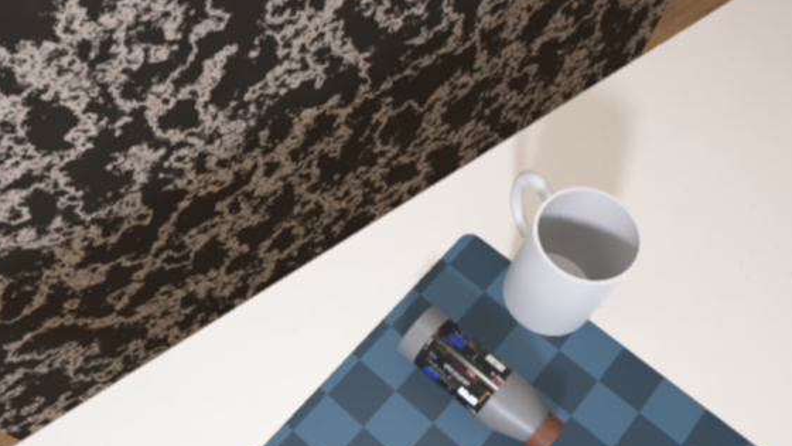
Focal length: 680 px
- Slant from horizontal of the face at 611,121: 0°
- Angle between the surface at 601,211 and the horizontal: 90°
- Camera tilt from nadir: 29°
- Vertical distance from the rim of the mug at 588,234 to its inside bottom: 9.5 centimetres
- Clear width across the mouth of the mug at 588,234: 6.8 centimetres
